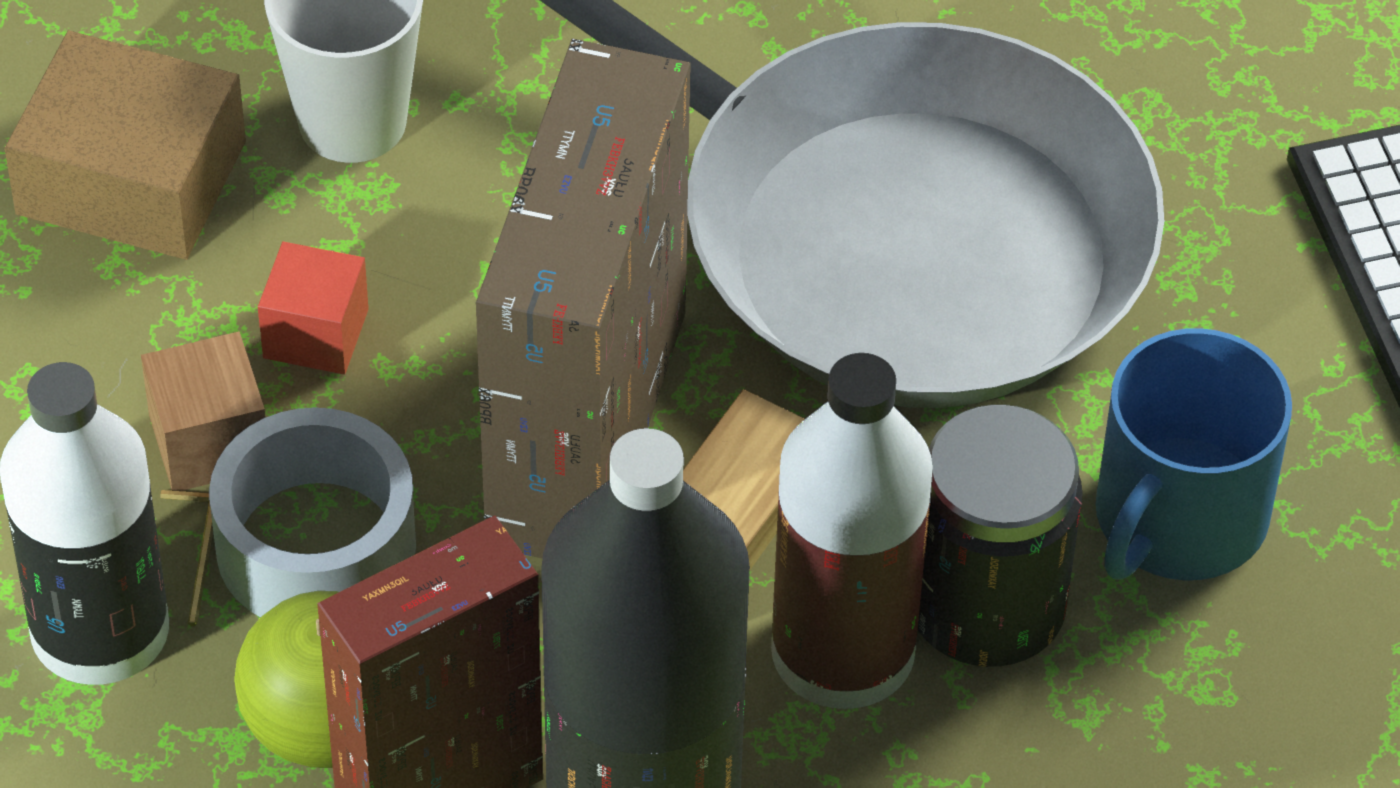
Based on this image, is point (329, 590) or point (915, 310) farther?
point (915, 310)

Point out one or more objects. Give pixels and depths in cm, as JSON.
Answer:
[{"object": "box", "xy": [126, 144], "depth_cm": 228.4}, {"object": "cup", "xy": [347, 71], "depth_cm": 227.7}]

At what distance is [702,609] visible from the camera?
1892mm

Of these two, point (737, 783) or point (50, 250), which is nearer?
point (737, 783)

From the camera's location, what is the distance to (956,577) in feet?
6.928

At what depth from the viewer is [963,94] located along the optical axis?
2.364 meters

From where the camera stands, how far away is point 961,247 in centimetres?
231.7

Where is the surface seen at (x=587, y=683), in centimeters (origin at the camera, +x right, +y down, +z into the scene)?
(-4.8, 12.3, 192.3)

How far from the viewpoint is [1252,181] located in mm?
2351

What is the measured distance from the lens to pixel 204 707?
214.9cm

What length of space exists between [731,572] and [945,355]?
1.312 ft

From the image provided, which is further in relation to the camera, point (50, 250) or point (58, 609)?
point (50, 250)

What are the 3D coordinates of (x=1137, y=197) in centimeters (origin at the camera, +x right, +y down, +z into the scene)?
(22.2, -10.0, 230.2)

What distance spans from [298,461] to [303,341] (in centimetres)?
7.2

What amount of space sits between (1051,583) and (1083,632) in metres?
0.067

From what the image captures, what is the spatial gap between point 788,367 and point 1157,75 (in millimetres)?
277

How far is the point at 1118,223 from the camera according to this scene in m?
2.311

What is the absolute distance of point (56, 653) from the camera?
2142 millimetres
